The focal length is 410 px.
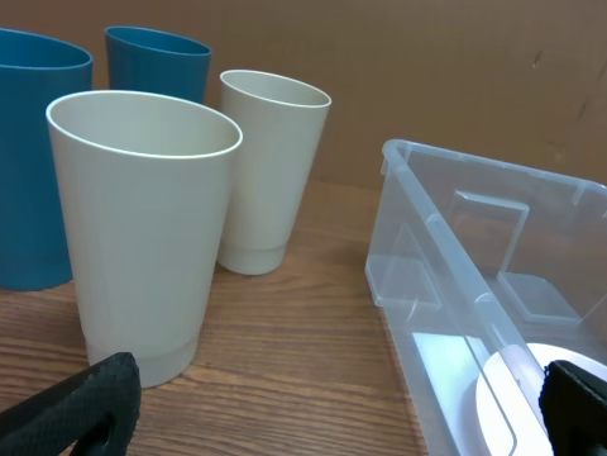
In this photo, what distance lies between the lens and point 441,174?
0.41 m

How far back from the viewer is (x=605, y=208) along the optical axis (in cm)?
41.5

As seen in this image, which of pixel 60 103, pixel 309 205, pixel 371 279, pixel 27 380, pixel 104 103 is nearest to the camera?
pixel 60 103

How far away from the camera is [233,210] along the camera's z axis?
0.35m

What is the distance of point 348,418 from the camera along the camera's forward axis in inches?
10.98

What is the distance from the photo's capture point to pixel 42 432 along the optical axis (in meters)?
0.07

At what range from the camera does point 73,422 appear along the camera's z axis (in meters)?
0.08

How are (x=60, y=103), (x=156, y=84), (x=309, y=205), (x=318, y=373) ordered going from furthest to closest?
(x=309, y=205), (x=156, y=84), (x=318, y=373), (x=60, y=103)

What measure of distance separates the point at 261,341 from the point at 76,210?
17.0 cm

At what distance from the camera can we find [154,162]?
0.19 metres

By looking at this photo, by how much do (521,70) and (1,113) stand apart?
56.4 centimetres

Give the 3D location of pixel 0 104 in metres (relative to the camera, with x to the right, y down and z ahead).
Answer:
(-0.170, -0.069, 0.248)

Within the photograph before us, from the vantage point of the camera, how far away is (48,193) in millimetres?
291

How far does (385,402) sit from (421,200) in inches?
5.89

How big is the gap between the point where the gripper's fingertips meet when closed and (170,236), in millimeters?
142

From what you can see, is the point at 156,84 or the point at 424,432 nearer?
the point at 424,432

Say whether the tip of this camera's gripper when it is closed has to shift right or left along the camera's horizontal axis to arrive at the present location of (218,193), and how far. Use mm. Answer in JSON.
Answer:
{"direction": "left", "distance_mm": 52}

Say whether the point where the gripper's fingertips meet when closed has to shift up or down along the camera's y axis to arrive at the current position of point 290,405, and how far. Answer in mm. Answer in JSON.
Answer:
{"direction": "down", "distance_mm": 87}

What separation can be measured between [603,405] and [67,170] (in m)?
0.21

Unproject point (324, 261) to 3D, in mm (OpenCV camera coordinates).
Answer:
(23, 36, 437)

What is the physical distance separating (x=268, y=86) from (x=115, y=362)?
0.31 m

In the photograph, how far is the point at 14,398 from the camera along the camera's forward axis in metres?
0.25

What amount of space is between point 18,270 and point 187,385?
5.96 inches

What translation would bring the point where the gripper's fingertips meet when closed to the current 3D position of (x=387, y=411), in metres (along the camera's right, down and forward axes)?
(0.052, 0.097, 0.195)

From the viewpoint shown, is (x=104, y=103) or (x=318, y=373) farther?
(x=318, y=373)

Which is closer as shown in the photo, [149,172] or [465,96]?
[149,172]

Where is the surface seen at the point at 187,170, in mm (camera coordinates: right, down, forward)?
(-52, -26, 195)
